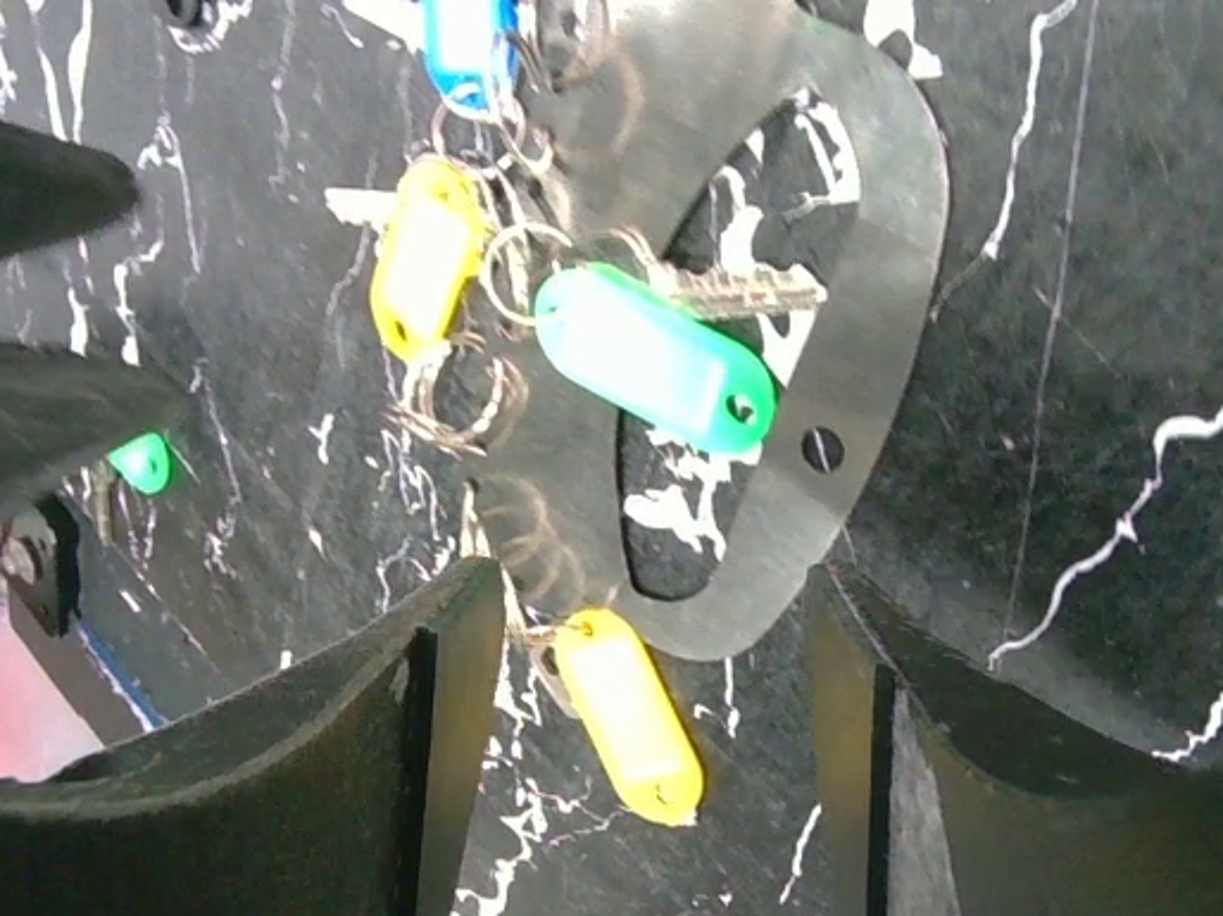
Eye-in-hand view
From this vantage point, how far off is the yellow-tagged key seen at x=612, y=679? about 21.8 centimeters
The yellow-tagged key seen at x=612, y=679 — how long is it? about 5.1 centimeters
